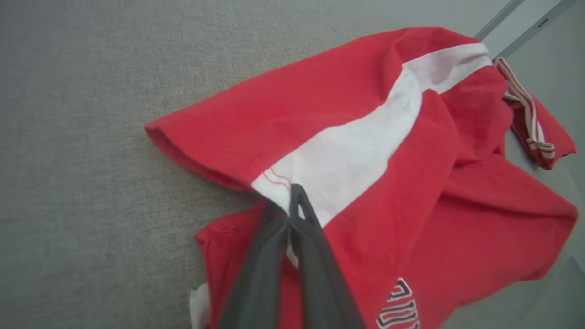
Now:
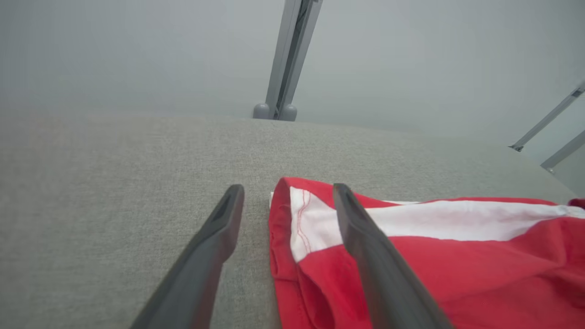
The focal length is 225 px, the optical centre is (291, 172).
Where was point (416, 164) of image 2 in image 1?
[324, 15]
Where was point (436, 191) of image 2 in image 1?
[335, 33]
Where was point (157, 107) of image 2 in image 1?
out of view
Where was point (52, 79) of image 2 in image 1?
out of view
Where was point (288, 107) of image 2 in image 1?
out of view
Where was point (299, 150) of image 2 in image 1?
out of view
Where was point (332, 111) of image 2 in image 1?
out of view
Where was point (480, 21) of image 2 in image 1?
out of view
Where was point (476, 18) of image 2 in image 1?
out of view
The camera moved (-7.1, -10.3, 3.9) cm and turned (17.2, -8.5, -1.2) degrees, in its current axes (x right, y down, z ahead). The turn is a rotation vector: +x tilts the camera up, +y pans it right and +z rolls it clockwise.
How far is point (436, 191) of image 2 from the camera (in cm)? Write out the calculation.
Match in image 1: (335, 33)
Lens distortion: small
With the camera's turn undone = (335, 33) rotated by (-17.2, 8.5, 1.2) degrees = (365, 112)
Parallax in y = 112 − 191 = -79 px
Pixels from centre = 112 − 172 = -60 px
Depth = (focal length × move down − pixels from centre × move ahead) ÷ parallax = (225 × (-10.3) − (-60) × 3.9) ÷ (-79) = (-2317.5 − (-234)) ÷ (-79) = -2083.5 ÷ (-79) = 26.4 cm
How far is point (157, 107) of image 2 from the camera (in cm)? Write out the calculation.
Match in image 1: out of view, so can't triangulate
Depth by eye ≈ 51.9 cm
